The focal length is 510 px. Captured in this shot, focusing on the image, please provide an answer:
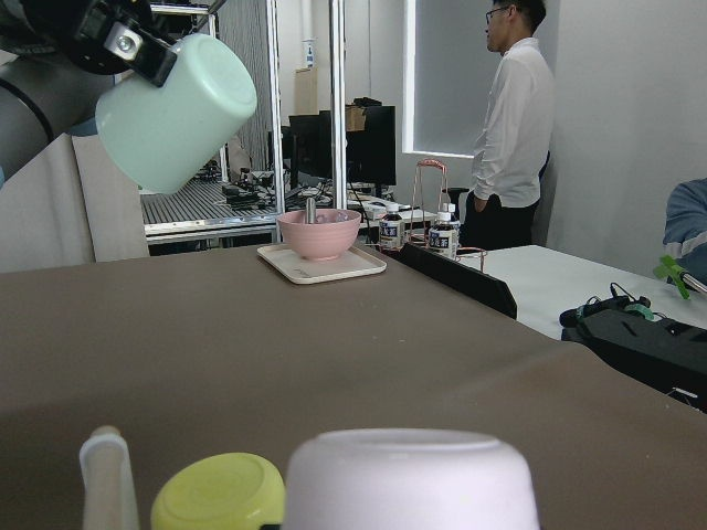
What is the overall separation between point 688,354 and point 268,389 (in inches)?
20.89

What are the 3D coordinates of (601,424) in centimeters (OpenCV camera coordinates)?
(26.1, 17.1, 54.0)

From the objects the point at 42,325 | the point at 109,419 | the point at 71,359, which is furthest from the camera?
the point at 42,325

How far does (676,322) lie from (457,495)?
79.1 cm

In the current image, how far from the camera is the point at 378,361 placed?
69.1 cm

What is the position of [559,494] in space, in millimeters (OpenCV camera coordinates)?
(177, 200, 442)

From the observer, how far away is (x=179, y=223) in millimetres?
1840

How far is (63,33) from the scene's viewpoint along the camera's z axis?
0.31 m

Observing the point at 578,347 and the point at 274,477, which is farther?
the point at 578,347

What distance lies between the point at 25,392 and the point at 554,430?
24.23 inches

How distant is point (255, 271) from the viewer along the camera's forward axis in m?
1.11

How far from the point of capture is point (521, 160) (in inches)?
82.63

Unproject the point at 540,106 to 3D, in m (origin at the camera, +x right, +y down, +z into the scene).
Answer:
(0.741, -0.626, 2.037)

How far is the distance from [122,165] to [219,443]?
309mm

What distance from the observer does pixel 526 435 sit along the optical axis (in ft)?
1.72

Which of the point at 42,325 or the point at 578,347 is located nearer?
the point at 578,347

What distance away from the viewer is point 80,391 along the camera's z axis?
0.62 meters

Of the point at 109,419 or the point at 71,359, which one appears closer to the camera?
the point at 109,419

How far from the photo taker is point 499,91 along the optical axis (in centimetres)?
200.0

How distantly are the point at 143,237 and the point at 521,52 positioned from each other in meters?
1.59

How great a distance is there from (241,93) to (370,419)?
1.219 ft

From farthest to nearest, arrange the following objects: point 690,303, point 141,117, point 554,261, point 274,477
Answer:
1. point 554,261
2. point 690,303
3. point 141,117
4. point 274,477

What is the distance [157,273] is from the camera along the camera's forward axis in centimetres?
111.1
